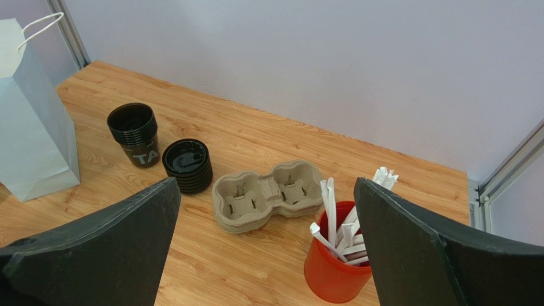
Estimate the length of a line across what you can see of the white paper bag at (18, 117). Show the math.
True span ~ 34.8 cm
Edge pixels: (8, 19), (27, 200)
Span in the image = sqrt((27 - 8)**2 + (200 - 19)**2) = 182 px
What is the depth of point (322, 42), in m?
0.642
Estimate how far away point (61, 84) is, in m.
0.881
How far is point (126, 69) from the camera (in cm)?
93.9
